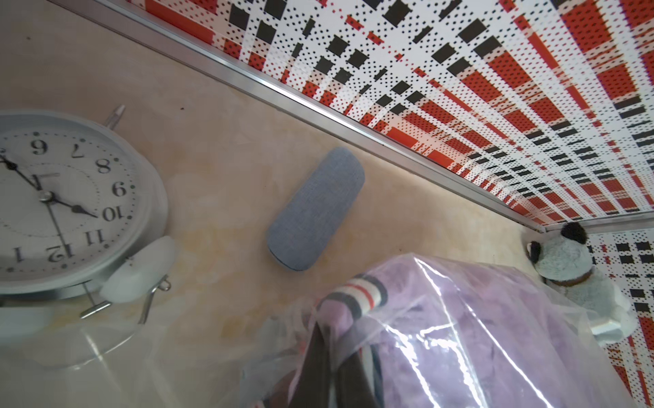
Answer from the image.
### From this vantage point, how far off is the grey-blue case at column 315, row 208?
Its depth is about 9.7 in.

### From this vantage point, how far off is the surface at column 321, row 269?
Its depth is about 10.7 in.

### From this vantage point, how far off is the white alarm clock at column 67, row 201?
Its depth is about 5.6 in.

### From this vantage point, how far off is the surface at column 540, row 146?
Its depth is about 16.3 in.

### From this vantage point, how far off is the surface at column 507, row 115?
Its depth is about 13.9 in.

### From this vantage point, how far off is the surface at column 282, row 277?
Its depth is about 9.6 in.

